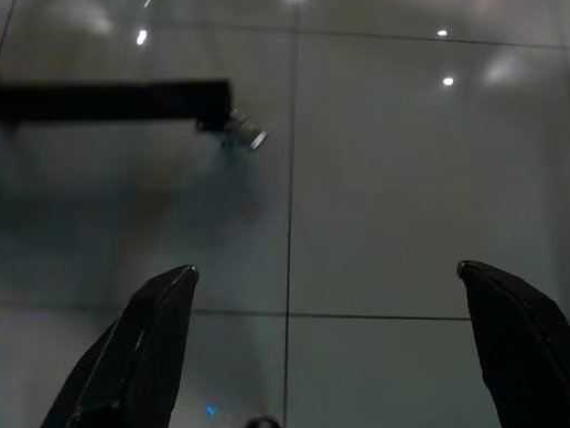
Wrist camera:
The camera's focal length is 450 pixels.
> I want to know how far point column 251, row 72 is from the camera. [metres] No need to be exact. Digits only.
0.92
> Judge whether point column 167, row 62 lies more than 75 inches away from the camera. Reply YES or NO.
NO
